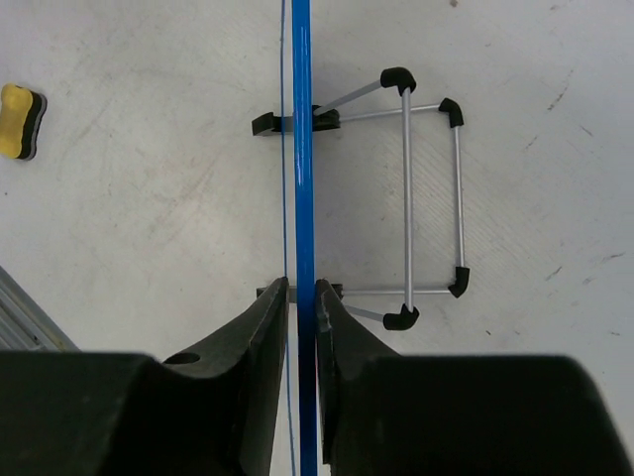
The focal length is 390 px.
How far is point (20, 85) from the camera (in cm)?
40.8
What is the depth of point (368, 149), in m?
0.332
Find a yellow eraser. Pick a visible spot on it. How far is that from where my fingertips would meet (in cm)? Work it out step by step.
Where the fingertips would meet: at (300, 287), depth ~ 14.9 cm
Yellow eraser: at (23, 109), depth ~ 38.8 cm
Ahead = object depth - fingertip depth = 38.8 - 14.9 = 23.9 cm
Right of the fingertips ~ -29.1 cm
Down from the fingertips ~ -15.2 cm
Distance = sqrt(ahead**2 + right**2 + down**2) = sqrt(23.9**2 + (-29.1)**2 + (-15.2)**2) = 40.6 cm
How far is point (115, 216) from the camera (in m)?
0.393
